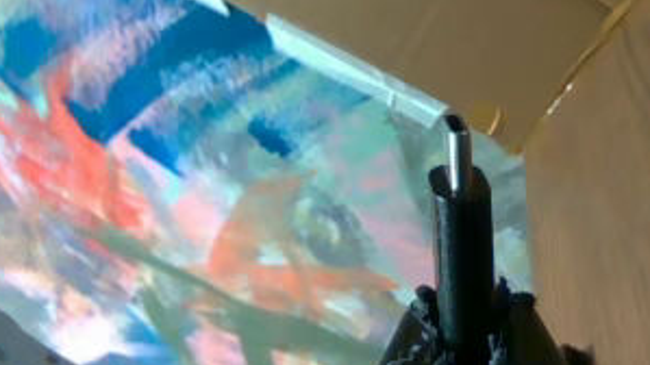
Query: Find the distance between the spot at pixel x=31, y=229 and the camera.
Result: 112.7 centimeters
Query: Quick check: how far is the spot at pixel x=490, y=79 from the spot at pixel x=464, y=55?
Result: 4.3 centimeters
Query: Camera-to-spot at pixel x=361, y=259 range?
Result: 102.8 centimeters
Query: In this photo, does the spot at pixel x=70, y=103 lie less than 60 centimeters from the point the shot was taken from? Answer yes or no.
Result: No
